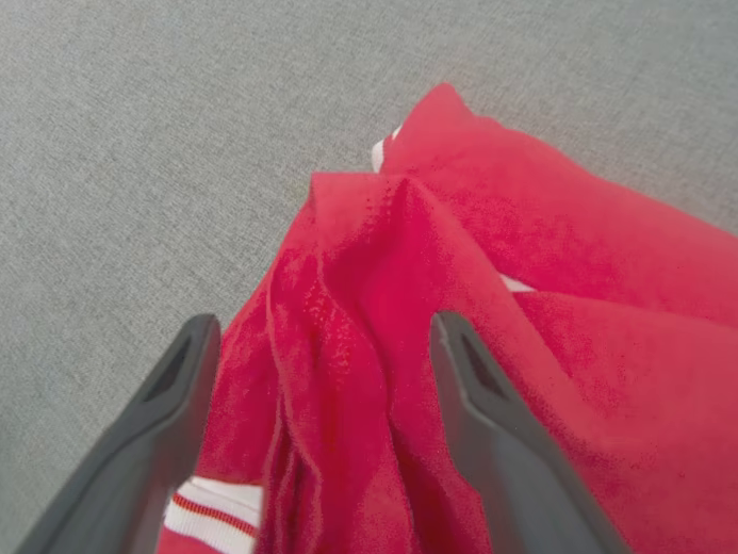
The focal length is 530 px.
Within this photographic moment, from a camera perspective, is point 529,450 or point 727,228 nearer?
point 529,450

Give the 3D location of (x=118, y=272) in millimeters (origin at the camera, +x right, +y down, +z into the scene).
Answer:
(-98, -2, 199)

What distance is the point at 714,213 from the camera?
0.15 meters

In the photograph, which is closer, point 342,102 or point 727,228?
point 727,228

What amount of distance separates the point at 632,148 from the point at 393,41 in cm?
9.5

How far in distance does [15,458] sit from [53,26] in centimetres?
22.5

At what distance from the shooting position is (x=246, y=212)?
0.626 ft

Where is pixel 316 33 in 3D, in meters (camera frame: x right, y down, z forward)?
(-0.022, -0.102, 0.213)

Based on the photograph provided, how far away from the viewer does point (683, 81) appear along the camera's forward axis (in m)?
0.17

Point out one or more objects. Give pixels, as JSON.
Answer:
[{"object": "garment", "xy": [595, 304]}]

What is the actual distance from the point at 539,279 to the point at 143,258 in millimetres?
144

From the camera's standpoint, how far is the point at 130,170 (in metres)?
0.21

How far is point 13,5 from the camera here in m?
0.28

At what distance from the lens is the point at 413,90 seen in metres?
0.19

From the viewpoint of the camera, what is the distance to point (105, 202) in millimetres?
212

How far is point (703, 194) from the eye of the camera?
15.7 centimetres

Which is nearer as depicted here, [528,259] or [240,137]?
[528,259]

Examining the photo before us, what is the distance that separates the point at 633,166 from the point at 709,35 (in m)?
0.06
